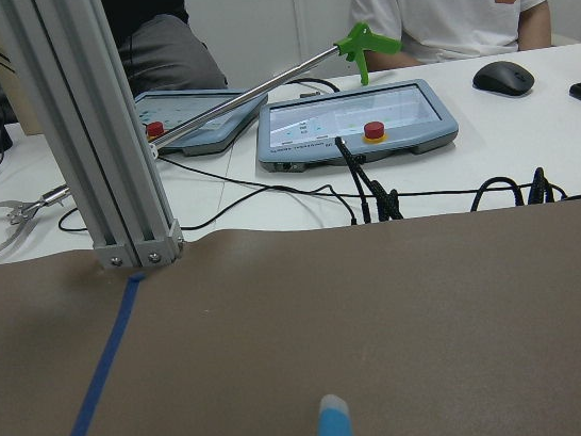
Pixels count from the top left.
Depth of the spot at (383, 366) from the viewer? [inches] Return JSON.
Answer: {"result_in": 11.9}
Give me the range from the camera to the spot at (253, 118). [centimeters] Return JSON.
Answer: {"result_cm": 92.6}
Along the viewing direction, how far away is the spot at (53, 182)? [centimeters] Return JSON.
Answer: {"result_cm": 83.4}
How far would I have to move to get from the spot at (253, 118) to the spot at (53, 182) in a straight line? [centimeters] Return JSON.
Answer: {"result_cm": 36.7}
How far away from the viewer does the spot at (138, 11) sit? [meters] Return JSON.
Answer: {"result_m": 1.229}
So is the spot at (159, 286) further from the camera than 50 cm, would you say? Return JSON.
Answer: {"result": false}
